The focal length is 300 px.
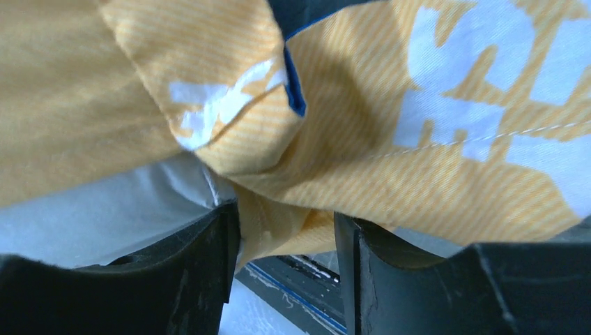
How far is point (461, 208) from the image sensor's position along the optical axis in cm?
10.3

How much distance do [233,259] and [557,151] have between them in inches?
4.62

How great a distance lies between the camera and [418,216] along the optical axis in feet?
0.352

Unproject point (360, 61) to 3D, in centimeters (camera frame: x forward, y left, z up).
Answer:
(11.0, -2.2, 3.8)

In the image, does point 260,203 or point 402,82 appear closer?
point 402,82

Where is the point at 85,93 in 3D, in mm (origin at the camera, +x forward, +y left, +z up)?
(115, 83, 28)

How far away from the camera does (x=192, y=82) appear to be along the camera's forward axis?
0.108 m

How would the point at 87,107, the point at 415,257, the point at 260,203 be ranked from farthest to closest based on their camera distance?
the point at 260,203 → the point at 87,107 → the point at 415,257

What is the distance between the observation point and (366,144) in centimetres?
11.8

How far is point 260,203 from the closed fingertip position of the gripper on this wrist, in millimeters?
15

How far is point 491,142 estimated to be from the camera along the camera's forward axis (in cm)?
9.9

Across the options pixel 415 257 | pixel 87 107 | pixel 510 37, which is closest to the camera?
pixel 415 257

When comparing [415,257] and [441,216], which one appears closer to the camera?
[415,257]

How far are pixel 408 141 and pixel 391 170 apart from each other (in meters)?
0.012

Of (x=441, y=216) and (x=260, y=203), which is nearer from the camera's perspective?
(x=441, y=216)

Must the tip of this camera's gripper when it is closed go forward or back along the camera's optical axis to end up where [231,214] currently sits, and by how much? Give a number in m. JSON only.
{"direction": "back", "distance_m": 0.030}

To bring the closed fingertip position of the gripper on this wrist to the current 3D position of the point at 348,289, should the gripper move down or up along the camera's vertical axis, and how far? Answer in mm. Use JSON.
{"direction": "down", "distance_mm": 22}

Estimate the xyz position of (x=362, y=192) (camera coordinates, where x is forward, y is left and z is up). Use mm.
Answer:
(114, -23, -10)

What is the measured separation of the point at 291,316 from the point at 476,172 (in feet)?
1.005

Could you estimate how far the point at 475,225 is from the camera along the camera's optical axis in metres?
0.103

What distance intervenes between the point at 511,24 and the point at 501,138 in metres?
0.035

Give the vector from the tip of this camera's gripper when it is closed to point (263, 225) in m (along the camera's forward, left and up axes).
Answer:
(-0.006, 0.012, -0.009)

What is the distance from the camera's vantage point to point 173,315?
6.5 centimetres

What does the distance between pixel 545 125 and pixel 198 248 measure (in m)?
0.112

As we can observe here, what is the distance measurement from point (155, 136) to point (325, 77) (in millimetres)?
74

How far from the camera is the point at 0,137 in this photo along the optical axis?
111 millimetres

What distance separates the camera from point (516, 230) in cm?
9.8
